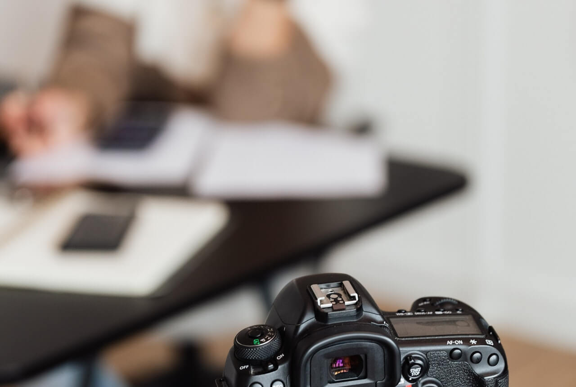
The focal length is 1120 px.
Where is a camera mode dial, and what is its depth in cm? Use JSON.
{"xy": [257, 343], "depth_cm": 62.8}
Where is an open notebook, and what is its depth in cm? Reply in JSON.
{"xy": [223, 162], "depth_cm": 104.9}
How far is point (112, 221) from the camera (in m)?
0.928
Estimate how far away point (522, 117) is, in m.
1.489
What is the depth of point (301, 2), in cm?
119.2
